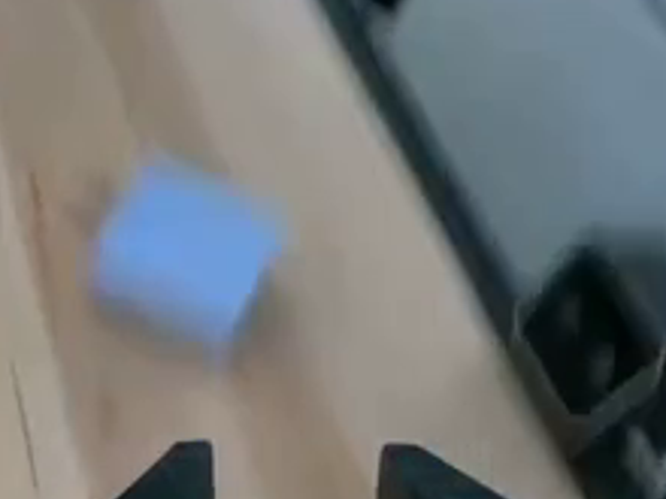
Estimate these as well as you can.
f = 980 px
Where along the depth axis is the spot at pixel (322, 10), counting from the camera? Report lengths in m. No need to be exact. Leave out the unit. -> 0.40
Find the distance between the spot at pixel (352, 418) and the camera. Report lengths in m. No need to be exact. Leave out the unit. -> 0.28
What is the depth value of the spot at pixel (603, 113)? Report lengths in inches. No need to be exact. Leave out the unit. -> 82
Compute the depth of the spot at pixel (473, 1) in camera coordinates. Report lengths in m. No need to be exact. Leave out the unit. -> 2.18
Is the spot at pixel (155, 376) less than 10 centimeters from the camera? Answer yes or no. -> no
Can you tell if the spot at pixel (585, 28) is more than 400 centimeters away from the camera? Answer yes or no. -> no
